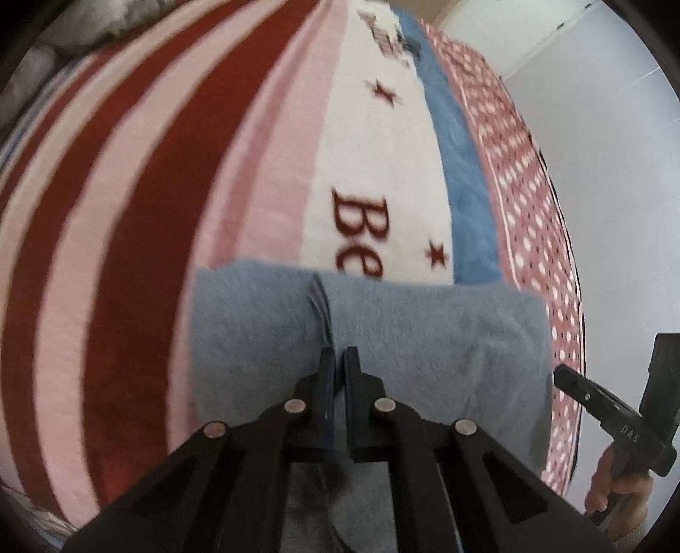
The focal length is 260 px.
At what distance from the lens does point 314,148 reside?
0.681 ft

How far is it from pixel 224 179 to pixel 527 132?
2.269 feet

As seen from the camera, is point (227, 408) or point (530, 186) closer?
point (227, 408)

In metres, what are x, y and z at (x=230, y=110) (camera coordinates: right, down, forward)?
(-0.102, -0.167, 0.191)

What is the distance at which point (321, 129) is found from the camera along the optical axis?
216mm

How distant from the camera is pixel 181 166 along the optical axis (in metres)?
0.166

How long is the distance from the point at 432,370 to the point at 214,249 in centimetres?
16.5

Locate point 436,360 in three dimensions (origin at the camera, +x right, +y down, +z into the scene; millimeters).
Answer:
(65, 49, 159)

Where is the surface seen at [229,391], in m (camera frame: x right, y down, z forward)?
(-0.059, 0.057, 0.126)

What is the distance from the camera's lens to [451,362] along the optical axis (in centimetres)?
16.1

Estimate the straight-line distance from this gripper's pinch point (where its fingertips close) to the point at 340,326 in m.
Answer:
0.017

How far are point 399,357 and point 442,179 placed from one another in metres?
0.205

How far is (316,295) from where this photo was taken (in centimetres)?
14.8

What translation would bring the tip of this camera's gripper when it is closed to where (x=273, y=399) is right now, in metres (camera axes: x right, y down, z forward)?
(-0.034, 0.025, -0.003)

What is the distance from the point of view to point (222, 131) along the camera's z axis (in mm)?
184

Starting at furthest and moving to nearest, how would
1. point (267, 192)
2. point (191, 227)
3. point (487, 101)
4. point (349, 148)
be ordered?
point (487, 101) > point (349, 148) > point (267, 192) > point (191, 227)

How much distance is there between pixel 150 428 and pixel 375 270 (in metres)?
0.199

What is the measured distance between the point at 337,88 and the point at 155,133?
0.205m

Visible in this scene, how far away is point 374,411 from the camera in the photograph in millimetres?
76

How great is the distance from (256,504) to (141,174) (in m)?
0.229

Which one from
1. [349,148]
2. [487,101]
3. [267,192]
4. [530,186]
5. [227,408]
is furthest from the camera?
[487,101]

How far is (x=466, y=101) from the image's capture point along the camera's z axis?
0.348 metres

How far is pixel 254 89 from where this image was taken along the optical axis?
8.08 inches

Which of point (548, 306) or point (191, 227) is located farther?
point (548, 306)

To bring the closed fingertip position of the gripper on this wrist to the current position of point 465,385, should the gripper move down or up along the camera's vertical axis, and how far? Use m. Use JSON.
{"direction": "down", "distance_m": 0.033}

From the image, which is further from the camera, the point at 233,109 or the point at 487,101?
the point at 487,101

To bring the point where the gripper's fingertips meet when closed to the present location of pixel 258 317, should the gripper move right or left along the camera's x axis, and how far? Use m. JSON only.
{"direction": "left", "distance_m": 0.044}
